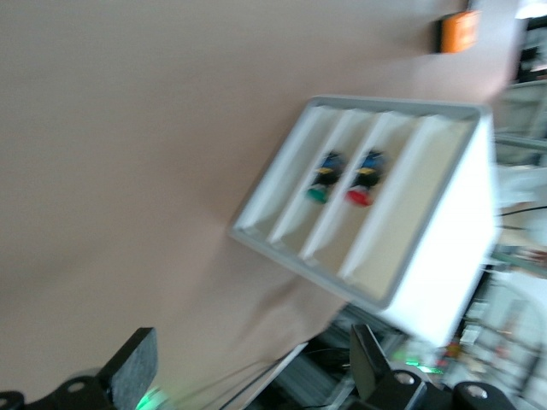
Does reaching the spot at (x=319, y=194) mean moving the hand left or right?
right

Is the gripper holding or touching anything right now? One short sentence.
No, the gripper's fingers are apart with nothing held between them.

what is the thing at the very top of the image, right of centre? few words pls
small orange and black object

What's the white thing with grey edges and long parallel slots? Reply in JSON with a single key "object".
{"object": "divided tray"}

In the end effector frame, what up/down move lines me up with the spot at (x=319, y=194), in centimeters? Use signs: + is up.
5.4

